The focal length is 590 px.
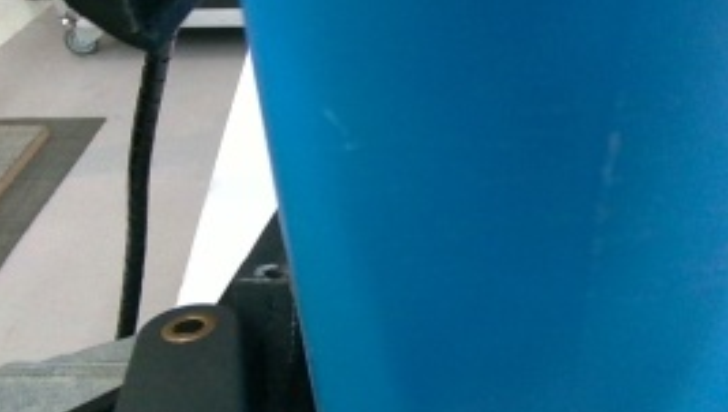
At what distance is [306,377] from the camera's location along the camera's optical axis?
0.081 meters

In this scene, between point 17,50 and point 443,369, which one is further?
point 17,50

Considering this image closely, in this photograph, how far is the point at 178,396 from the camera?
2.57 inches

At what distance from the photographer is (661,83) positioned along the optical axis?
40 mm

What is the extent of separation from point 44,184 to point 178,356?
1552 mm

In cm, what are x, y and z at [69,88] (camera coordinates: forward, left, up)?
(181.8, 85.7, 34.6)

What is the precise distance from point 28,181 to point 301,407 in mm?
1587

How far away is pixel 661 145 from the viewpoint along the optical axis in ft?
0.138

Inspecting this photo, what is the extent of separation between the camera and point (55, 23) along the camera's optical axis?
7.231 feet

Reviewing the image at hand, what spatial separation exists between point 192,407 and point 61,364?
0.318 metres

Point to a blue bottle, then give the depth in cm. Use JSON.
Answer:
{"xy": [541, 192], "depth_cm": 4.5}

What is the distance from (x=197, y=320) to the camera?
0.263 ft

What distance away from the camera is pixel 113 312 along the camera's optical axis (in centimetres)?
113.9

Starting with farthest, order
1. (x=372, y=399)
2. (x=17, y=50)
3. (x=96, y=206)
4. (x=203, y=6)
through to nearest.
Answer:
1. (x=17, y=50)
2. (x=203, y=6)
3. (x=96, y=206)
4. (x=372, y=399)

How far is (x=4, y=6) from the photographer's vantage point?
2349 millimetres

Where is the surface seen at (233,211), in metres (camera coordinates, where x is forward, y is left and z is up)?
(0.284, 0.060, -0.002)

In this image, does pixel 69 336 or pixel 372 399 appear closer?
pixel 372 399

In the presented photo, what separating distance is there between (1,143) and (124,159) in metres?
0.298
